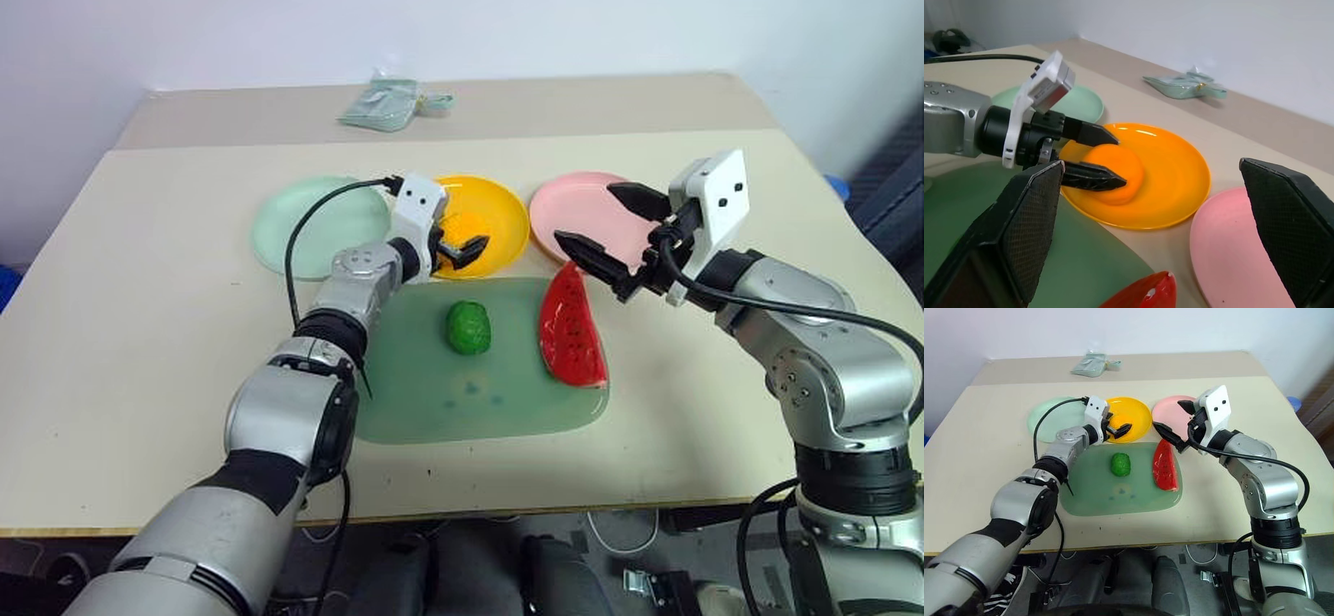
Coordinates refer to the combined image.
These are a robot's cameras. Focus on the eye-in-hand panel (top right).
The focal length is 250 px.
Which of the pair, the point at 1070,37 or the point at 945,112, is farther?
the point at 1070,37

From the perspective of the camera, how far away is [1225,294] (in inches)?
8.36

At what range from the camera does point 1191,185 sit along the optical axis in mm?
312

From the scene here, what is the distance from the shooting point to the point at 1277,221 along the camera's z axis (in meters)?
0.076

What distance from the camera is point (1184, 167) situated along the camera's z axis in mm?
339

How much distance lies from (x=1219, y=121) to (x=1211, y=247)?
30.3 centimetres

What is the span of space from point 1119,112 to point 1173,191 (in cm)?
23.0

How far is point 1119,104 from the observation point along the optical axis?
51.0cm

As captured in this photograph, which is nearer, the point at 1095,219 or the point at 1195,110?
the point at 1095,219

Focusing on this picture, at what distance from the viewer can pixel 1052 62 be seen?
0.707ft

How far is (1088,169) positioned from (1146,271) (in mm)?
110

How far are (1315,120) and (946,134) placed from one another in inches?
25.06

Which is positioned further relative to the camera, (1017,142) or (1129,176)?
(1129,176)

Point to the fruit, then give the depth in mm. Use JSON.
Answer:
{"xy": [1128, 165], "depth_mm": 293}

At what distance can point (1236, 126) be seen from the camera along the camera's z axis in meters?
0.478

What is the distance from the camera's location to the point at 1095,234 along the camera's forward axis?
0.257m

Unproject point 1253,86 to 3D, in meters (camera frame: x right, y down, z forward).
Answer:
(0.286, -0.151, 0.564)

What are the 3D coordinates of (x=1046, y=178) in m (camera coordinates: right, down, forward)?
(-0.026, 0.008, 0.083)
